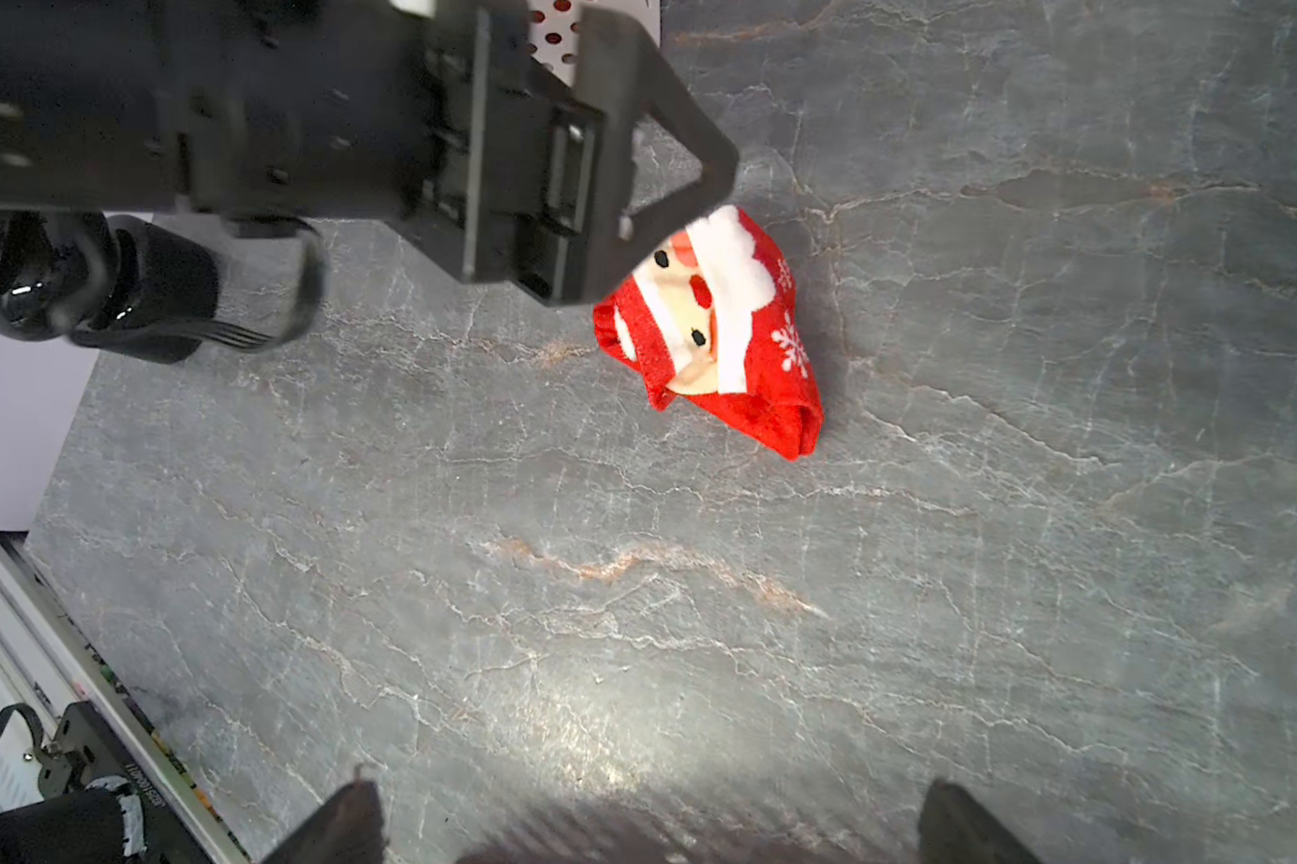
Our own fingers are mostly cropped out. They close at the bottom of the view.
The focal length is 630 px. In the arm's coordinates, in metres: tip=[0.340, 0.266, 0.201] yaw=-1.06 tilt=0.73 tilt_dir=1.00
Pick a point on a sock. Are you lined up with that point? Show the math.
Sock: at (711, 330)
Where the gripper would land if lowered vertically: (819, 668)
Gap right in the picture ≈ -0.033 m
Gap up in the picture ≈ 0.131 m
Picture right, in the arm's axes = (cos(yaw), sin(yaw)) = (cos(-1.06), sin(-1.06)) = (0.489, -0.872)
Picture up, in the arm's axes = (-sin(yaw), cos(yaw)) = (0.872, 0.489)
Move = gap right · picture right + gap up · picture up = -0.033 · (0.489, -0.872) + 0.131 · (0.872, 0.489) = (0.098, 0.093) m
Target = tip + move = (0.340, 0.266) + (0.098, 0.093) = (0.438, 0.359) m
Distance to move = √(0.098² + 0.093²) = 0.135 m
Lined up (within 0.02 m)? 0.135 ≥ 0.02, so no
